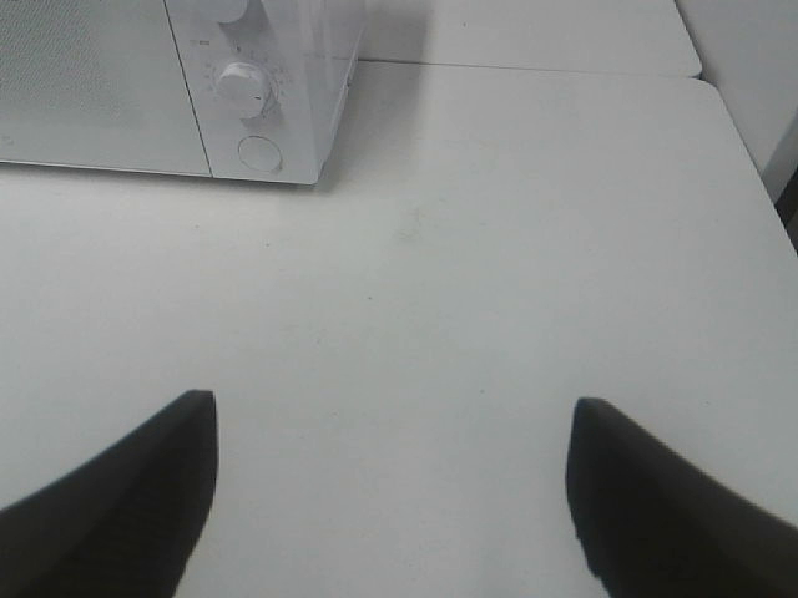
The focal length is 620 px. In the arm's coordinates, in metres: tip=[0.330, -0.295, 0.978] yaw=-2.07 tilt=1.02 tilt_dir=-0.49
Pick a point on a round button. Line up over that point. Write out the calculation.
Round button: pixel (258, 152)
Going straight down, the gripper lands: below the image
Gap right in the image: about -0.111 m
Gap up in the image: about 0.343 m
Image right, in the arm's axes = (cos(yaw), sin(yaw)) = (cos(-2.07), sin(-2.07)) = (-0.479, -0.878)
Image up, in the arm's axes = (-sin(yaw), cos(yaw)) = (0.878, -0.479)
Move = gap right * image right + gap up * image up = -0.111 * (-0.479, -0.878) + 0.343 * (0.878, -0.479) = (0.354, -0.067) m
New position = tip + move = (0.330, -0.295) + (0.354, -0.067) = (0.684, -0.362) m
Length of the move = sqrt(0.354^2 + (-0.067)^2) = 0.360 m
Lined up to begin with (within 0.02 m)? 0.360 >= 0.02, so no
